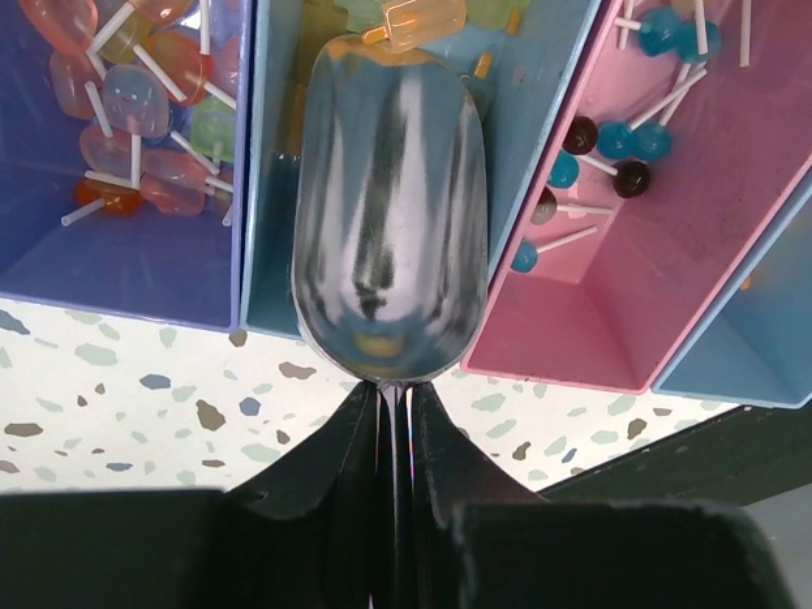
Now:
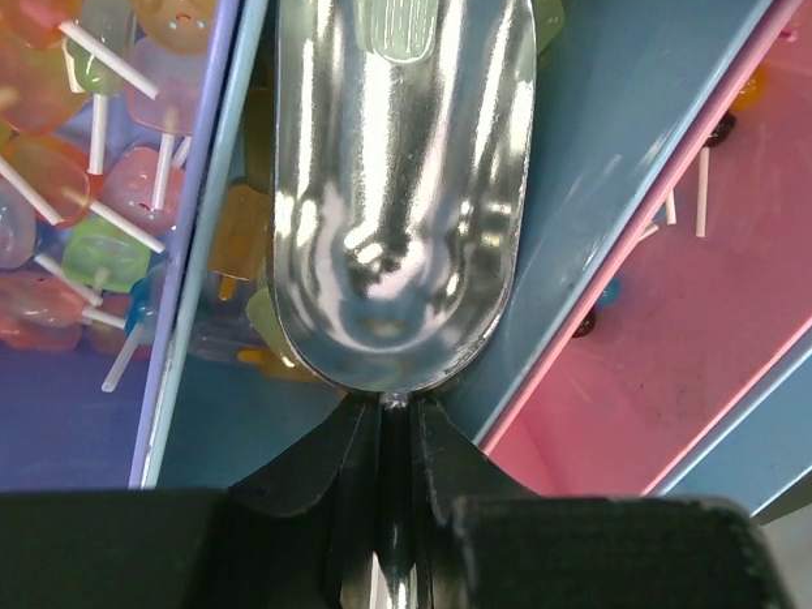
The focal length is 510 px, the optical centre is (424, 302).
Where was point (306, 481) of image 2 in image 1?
on the gripper
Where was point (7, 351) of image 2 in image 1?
[156, 206]
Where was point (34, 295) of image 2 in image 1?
[173, 163]
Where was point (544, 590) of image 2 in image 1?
on the gripper
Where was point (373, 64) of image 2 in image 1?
out of view
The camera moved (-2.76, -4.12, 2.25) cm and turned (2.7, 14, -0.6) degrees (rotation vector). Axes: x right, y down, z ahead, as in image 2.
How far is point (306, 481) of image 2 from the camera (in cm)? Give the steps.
Match in image 1: it moves with the camera, so can't triangulate
Depth by eye ≈ 7.8 cm
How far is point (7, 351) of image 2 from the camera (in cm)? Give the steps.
Match in image 1: (156, 206)
Lens distortion: small
Without the rotation = (156, 206) rotated by (-2.7, -14, 0.6) degrees = (-26, 211)
Shift in y = 211 − 351 = -140 px
Pixels from centre = 211 − 302 = -91 px
Depth = (focal length × move down − pixels from centre × move ahead) ÷ shift = (510 × (-4.12) − (-91) × 2.25) ÷ (-140) = (-2101.2 − (-204.75)) ÷ (-140) = -1896.45 ÷ (-140) = 13.5 cm
